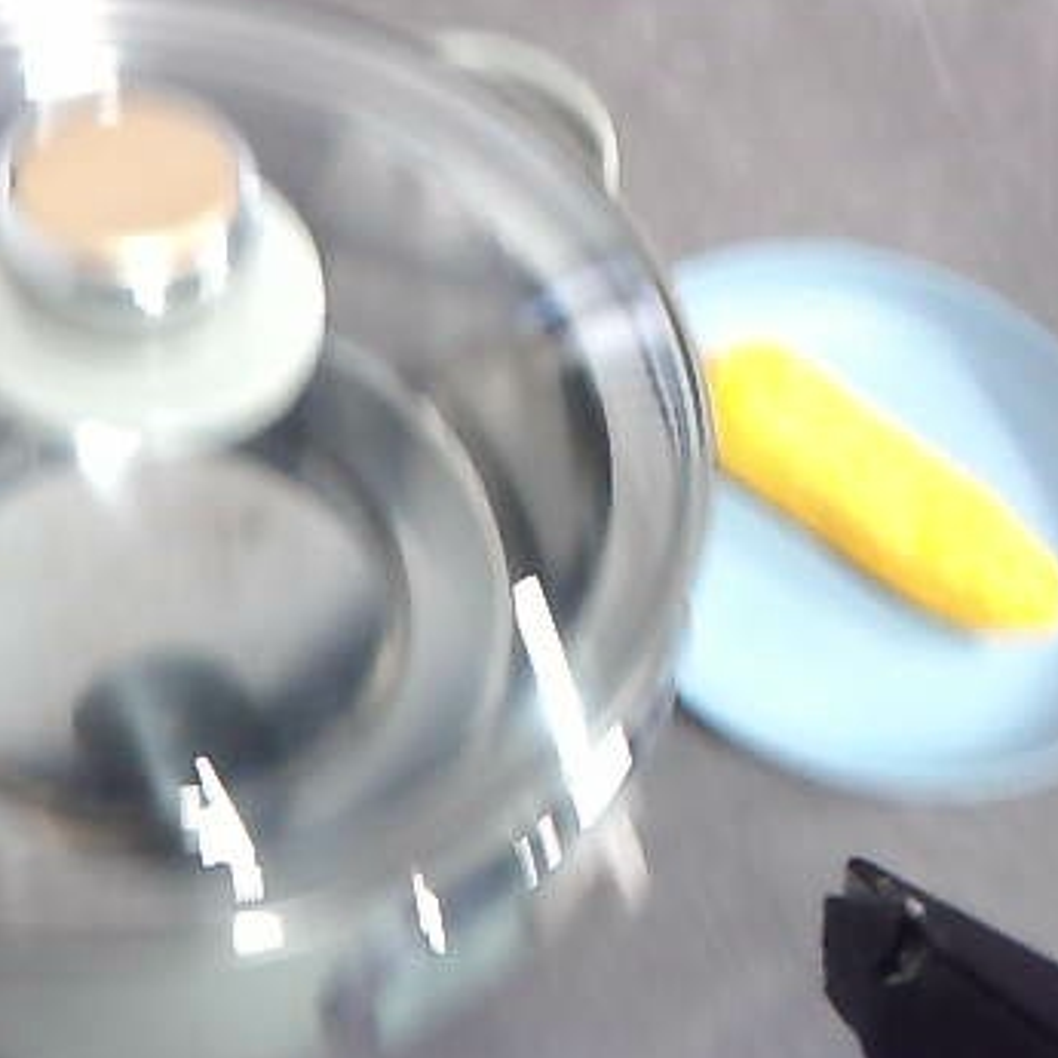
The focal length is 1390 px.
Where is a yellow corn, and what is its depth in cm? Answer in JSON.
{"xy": [805, 443], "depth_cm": 43.3}
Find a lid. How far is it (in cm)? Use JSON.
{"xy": [96, 443], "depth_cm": 25.7}
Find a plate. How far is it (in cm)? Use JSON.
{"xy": [811, 667], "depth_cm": 43.1}
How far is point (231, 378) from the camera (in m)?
0.257
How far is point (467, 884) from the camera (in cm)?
26.1
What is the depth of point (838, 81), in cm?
55.2
